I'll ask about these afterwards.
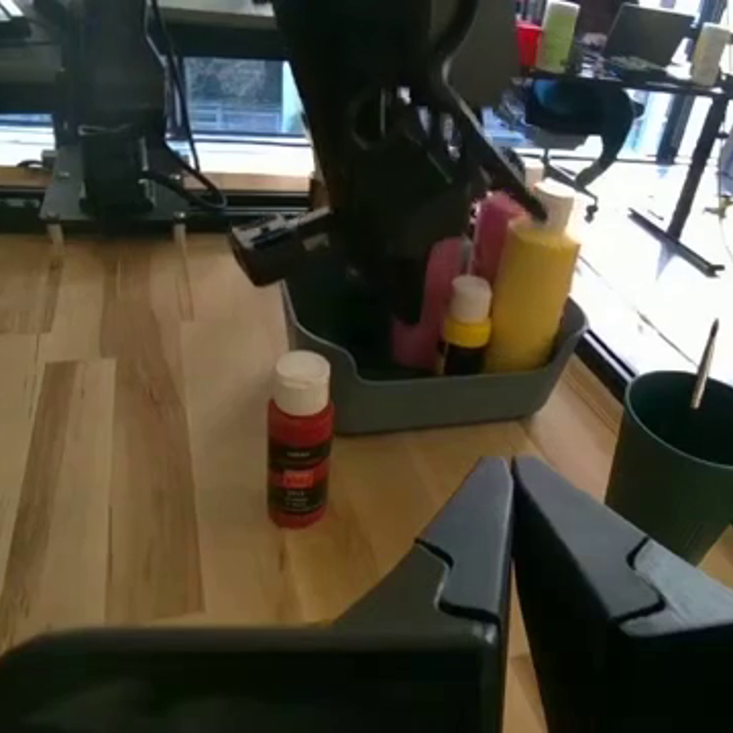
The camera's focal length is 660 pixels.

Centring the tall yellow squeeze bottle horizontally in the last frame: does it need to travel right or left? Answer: left
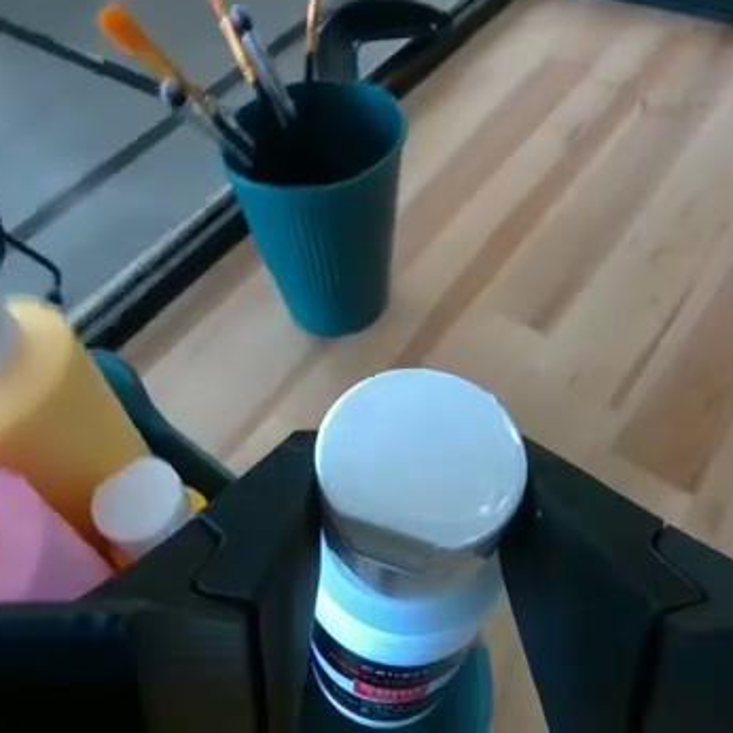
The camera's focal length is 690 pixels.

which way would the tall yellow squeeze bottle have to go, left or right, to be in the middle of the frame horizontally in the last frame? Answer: right
